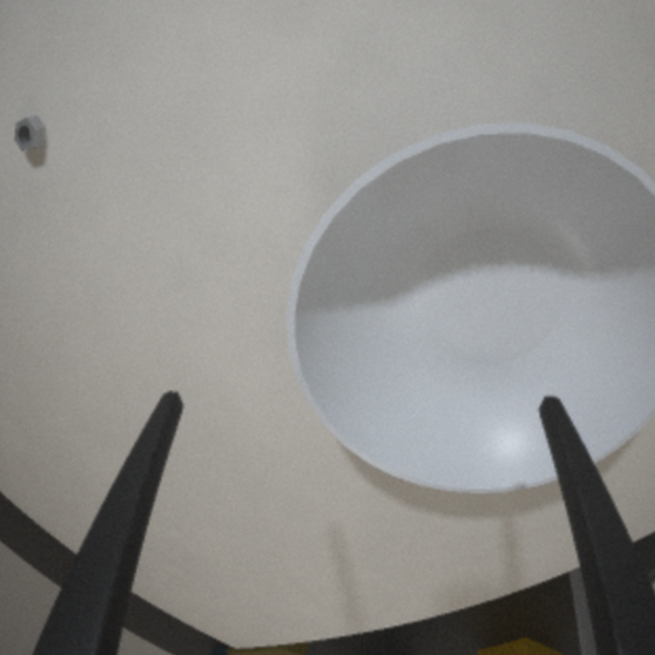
The bowl near column 492, row 305: less than 10 centimetres from camera? True or false?
=> false
how far away is the nut near column 24, row 135 from the camera in this shot
Round it.
=> Roughly 18 centimetres from the viewpoint.
Check whether the distance from the camera to the spot at pixel column 150, row 72 is below 8 centimetres. True or false?
=> false
What's the depth of the spot at pixel column 385, row 548 in this frame? Round it.
=> It's roughly 29 centimetres from the lens.
What's the additional depth of the spot at pixel column 372, row 425 compared with the spot at pixel column 257, row 36? Round it.
=> It's 4 centimetres farther away.
How far is the spot at pixel column 135, row 311 from where the picture was taken? Round it.
=> Depth: 22 centimetres.
How far into the scene is the spot at pixel column 339, row 101, counting from the camera? Round it.
=> Roughly 15 centimetres from the viewpoint.
Is the spot at pixel column 336, row 9 less than 32 centimetres out from the lens? True or false?
=> true
